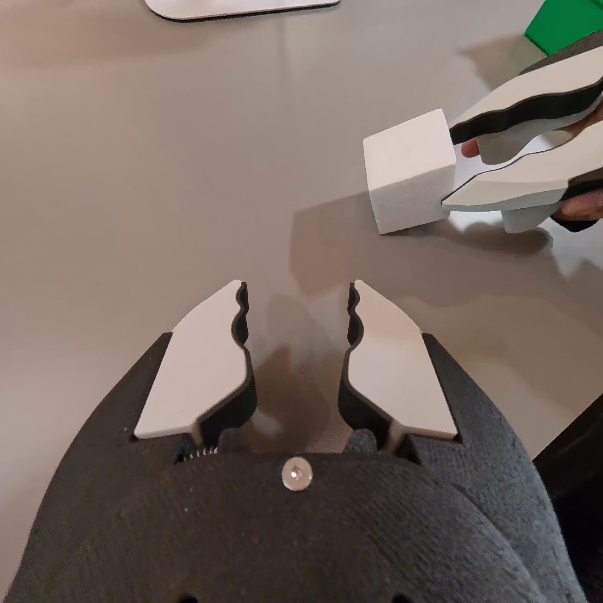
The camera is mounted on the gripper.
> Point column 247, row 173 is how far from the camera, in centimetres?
20.3
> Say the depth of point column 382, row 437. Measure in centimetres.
6.7
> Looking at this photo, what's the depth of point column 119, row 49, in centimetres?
22.7
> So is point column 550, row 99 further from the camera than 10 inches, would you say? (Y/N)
N
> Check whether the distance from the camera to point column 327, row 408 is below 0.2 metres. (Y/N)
Y
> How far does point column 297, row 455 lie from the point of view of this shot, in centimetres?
5.3
